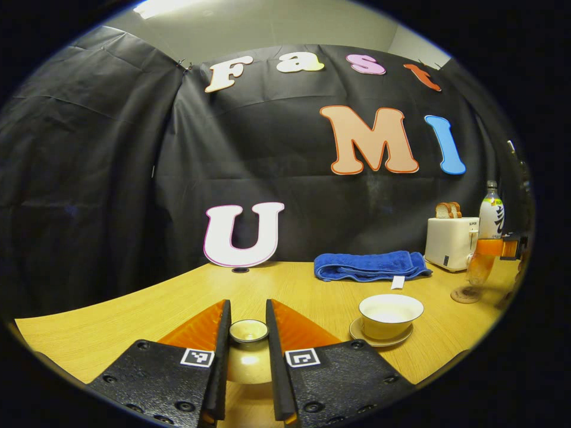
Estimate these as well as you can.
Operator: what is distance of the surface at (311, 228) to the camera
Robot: About 73.5 cm from the camera.
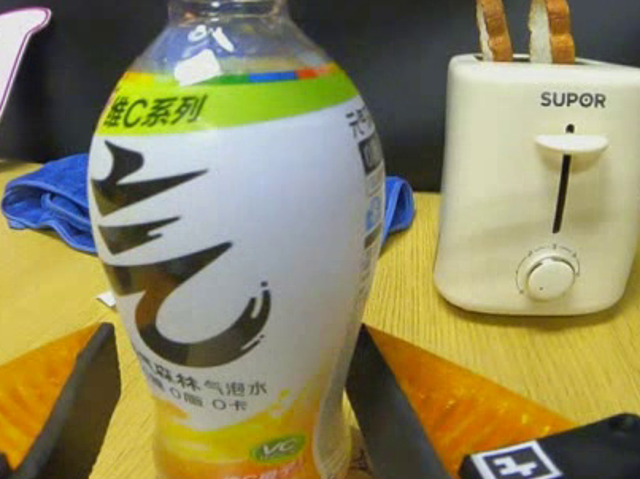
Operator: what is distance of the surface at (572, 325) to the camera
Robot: About 30.3 cm from the camera.
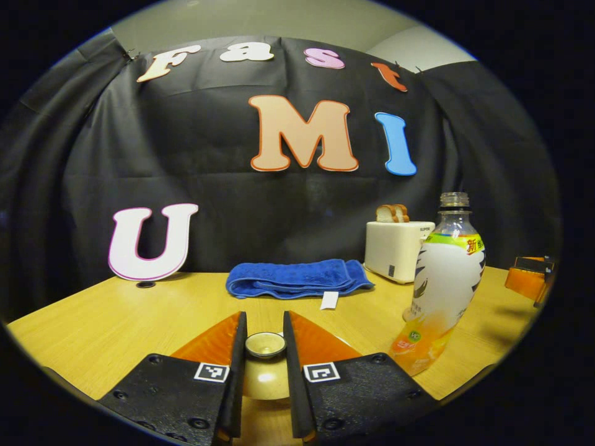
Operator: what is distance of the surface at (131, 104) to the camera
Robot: About 46.0 cm from the camera.
